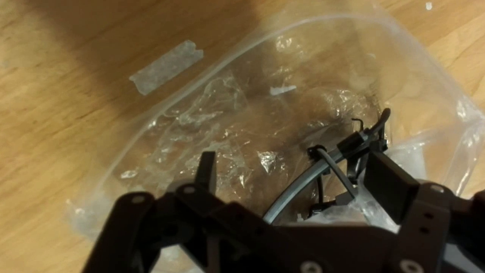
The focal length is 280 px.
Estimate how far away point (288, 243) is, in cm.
7.5
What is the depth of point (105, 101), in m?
0.159
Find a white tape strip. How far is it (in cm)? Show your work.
Location: (177, 60)
Endpoints: (136, 86), (195, 48)
Size in pixels = √((195 - 136)² + (86 - 48)²) = 70 px
Physical size ≈ 4.0 cm
Depth = focal length × physical size / size in pixels = 280 × 4.0 / 70 = 16.0 cm
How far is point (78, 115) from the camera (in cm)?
15.8
